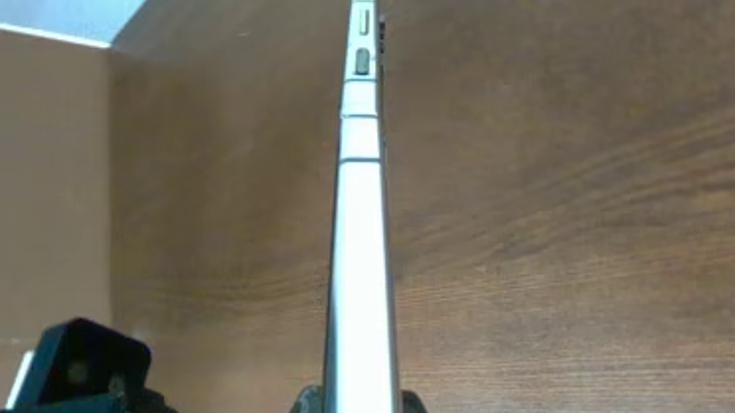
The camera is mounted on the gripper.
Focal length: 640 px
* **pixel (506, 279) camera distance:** 0.36 m.
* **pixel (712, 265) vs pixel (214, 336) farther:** Pixel (214, 336).
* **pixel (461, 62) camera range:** 0.40 m.
